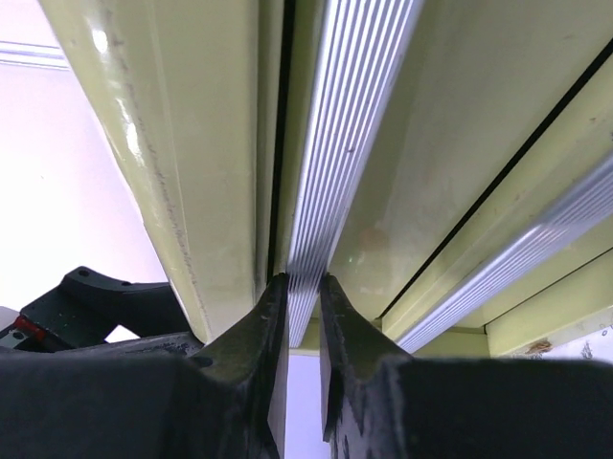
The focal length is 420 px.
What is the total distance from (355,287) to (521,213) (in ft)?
0.274

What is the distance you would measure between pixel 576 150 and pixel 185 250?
10.9 cm

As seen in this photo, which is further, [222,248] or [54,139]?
[54,139]

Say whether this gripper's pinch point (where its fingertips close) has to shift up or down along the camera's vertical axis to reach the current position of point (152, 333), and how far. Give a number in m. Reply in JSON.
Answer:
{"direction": "down", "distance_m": 0.055}

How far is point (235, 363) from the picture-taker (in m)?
0.074

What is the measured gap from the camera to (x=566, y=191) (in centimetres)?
11.3

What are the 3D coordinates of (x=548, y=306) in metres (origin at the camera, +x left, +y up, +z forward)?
(-0.121, -0.038, 0.205)

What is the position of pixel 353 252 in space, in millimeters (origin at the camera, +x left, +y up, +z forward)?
(-19, -9, 165)

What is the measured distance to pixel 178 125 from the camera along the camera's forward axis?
0.087 meters

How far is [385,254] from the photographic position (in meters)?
0.165

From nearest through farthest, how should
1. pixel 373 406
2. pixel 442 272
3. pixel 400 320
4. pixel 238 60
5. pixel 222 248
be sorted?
1. pixel 373 406
2. pixel 238 60
3. pixel 222 248
4. pixel 442 272
5. pixel 400 320

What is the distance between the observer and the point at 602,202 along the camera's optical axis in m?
0.114

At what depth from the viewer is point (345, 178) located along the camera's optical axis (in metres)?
0.102

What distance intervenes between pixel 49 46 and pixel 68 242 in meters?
0.351

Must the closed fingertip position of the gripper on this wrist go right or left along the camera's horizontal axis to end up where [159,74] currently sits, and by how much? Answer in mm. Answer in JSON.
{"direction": "left", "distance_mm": 27}

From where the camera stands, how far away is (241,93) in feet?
0.269

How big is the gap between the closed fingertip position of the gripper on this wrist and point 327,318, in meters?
0.050

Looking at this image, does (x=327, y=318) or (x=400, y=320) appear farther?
(x=400, y=320)

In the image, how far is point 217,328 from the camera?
0.574ft

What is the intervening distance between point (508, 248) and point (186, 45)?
0.378 ft

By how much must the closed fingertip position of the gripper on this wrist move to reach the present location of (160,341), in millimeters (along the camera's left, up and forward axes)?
(73, -37, 58)

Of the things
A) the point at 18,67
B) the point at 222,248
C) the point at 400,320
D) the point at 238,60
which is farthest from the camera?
the point at 18,67

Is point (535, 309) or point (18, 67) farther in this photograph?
point (18, 67)

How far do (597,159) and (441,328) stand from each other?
11.4 centimetres

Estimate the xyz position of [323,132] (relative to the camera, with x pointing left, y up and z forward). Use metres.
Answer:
(-0.004, 0.021, 0.092)

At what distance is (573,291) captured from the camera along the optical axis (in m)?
0.189

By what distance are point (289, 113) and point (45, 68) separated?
2.803 ft
